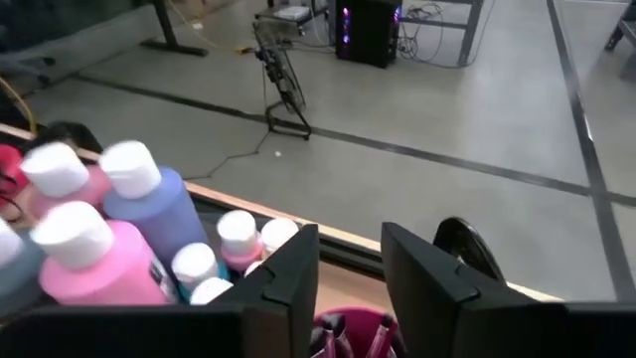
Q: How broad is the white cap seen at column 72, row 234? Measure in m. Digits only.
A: 0.034
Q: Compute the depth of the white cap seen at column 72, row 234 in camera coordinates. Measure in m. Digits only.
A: 0.153
